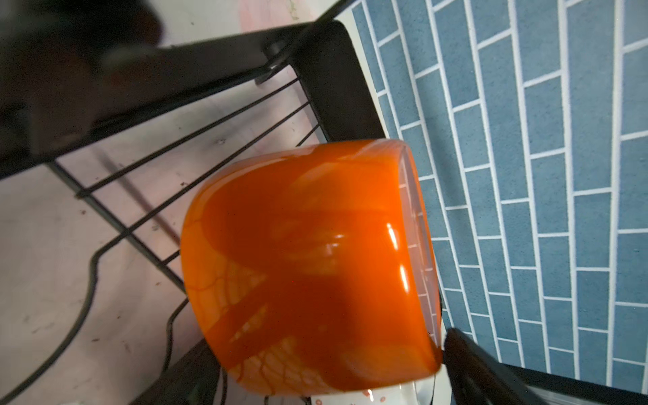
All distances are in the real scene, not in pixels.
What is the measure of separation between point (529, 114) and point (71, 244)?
450 mm

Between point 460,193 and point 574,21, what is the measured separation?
22.5 centimetres

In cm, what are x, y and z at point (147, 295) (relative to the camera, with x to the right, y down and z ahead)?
(-8.8, 3.8, 11.1)

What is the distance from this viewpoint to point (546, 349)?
452 millimetres

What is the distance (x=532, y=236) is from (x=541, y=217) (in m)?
0.033

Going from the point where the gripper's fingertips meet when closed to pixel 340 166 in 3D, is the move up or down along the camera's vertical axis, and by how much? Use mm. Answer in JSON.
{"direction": "up", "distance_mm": 64}

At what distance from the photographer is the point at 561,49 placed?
0.266 m

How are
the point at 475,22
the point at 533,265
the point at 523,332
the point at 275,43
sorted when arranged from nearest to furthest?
the point at 275,43 → the point at 475,22 → the point at 533,265 → the point at 523,332

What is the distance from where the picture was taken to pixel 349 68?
159 mm

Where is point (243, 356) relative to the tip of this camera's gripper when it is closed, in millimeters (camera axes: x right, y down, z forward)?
(-27, -7, -21)

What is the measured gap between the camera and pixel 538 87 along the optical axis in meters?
0.290

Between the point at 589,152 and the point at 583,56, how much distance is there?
0.360ft

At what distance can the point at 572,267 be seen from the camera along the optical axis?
0.363 meters

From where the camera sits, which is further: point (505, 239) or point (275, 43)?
point (505, 239)

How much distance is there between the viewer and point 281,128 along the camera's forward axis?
0.191 m

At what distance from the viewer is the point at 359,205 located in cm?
6.7

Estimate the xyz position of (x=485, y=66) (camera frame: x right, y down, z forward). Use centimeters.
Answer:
(20.8, -18.3, 30.6)

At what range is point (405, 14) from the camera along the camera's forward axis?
1.060ft

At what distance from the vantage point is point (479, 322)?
50.3cm

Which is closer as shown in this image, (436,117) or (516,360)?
(436,117)

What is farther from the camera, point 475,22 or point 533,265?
point 533,265

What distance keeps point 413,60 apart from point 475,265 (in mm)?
361

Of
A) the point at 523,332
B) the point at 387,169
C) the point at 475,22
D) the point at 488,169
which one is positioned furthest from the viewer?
the point at 523,332

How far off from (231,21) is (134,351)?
0.200m

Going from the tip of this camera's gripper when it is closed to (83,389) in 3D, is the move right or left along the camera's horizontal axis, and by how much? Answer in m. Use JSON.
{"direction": "left", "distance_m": 0.098}

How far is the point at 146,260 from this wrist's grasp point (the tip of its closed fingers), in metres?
0.095

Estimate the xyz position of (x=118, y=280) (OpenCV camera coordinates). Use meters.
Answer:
(-0.096, 0.029, 0.103)
